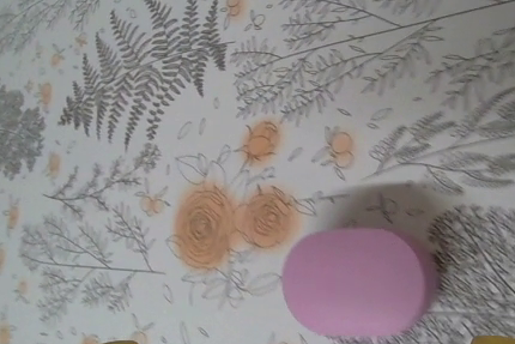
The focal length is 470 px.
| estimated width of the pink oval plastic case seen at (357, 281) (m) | 0.04 |
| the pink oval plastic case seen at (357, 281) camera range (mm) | 173 |
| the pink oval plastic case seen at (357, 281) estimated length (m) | 0.06 |
